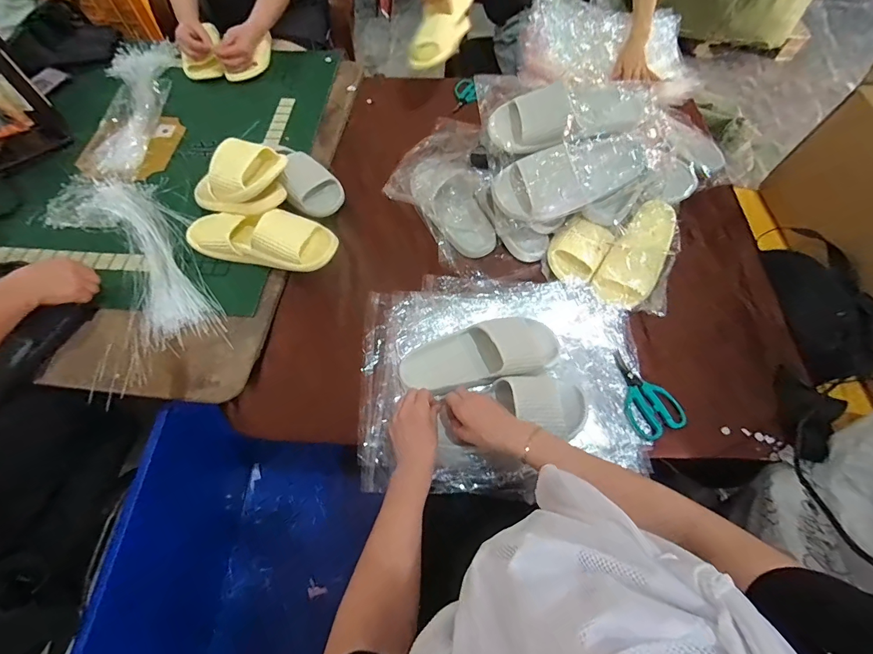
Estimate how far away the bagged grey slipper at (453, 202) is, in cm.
76.2
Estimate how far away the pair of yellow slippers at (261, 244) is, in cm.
69.2
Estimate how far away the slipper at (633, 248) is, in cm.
69.7
